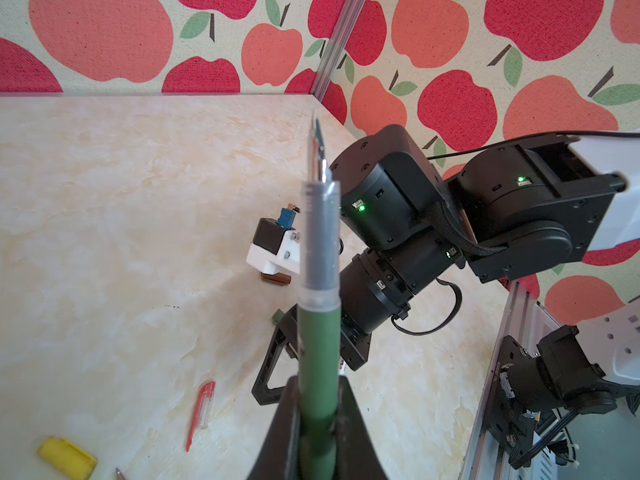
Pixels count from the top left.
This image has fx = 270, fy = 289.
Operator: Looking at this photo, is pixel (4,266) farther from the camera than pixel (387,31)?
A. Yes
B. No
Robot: B.
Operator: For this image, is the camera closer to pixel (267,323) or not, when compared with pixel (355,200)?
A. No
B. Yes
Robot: A.
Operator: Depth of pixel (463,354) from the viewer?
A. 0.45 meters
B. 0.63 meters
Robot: A.
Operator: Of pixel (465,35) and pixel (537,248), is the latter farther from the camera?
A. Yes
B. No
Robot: B.
